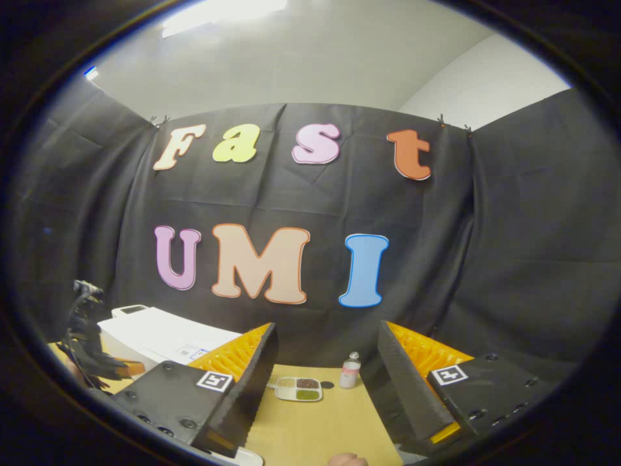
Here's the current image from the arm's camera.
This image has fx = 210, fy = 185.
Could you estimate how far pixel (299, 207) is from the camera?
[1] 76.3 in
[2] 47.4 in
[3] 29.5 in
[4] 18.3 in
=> 3
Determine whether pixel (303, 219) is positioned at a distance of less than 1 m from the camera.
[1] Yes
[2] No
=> 1
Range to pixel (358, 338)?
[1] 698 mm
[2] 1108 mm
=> 1
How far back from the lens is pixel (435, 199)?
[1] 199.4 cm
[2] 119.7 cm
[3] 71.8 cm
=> 3
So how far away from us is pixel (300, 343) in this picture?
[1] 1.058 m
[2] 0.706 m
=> 2
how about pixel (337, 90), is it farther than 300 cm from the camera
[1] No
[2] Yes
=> 1
